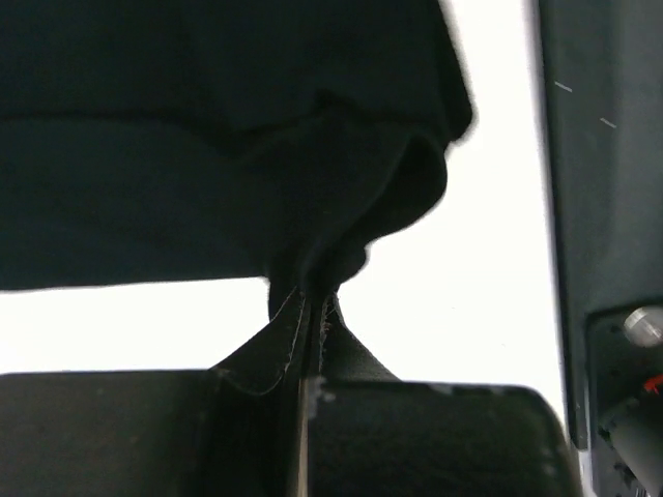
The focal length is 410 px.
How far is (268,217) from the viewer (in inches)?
9.52

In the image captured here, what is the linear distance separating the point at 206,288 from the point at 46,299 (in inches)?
4.30

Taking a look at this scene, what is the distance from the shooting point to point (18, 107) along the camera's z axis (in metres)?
0.216

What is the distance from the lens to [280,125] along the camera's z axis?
0.221 m

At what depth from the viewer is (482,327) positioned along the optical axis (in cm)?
27.8

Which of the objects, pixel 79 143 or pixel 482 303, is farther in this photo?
pixel 482 303

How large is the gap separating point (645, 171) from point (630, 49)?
69 millimetres

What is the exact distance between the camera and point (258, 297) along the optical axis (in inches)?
10.52

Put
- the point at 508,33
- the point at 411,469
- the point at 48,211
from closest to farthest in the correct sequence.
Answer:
the point at 411,469, the point at 508,33, the point at 48,211

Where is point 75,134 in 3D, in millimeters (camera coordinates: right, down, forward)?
(-140, -66, 222)

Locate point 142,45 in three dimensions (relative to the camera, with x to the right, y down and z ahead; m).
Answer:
(-0.094, -0.105, 0.203)

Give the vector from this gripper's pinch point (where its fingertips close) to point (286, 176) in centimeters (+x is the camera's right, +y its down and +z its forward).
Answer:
(-1.9, -6.1, 8.2)

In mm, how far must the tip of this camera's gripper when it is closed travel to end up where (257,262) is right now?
113

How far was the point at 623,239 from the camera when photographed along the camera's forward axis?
24.9 centimetres

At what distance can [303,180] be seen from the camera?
23.2 centimetres

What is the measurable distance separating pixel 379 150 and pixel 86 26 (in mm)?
160

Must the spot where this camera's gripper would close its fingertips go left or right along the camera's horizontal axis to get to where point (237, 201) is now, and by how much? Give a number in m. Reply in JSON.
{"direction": "left", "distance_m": 0.048}

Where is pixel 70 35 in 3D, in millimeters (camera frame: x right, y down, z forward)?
(-129, -109, 201)

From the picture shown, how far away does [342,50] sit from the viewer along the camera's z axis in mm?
204

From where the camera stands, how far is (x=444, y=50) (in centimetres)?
20.5

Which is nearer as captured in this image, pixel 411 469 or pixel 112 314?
pixel 411 469

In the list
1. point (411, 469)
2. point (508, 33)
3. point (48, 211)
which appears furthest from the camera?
point (48, 211)

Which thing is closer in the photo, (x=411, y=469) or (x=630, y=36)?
(x=411, y=469)

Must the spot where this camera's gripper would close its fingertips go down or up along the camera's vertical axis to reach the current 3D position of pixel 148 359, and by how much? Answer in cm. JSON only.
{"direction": "down", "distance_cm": 5.9}

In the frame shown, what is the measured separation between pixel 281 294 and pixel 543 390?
0.209m

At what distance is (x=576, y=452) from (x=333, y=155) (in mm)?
312

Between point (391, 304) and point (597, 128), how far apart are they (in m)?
0.156
